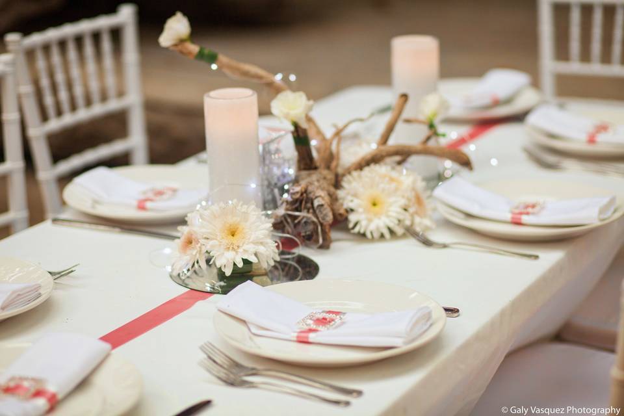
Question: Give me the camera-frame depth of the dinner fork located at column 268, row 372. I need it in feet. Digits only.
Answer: 4.3

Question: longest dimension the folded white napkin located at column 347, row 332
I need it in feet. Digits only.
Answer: 0.8

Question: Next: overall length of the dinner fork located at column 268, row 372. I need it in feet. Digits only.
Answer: 0.6

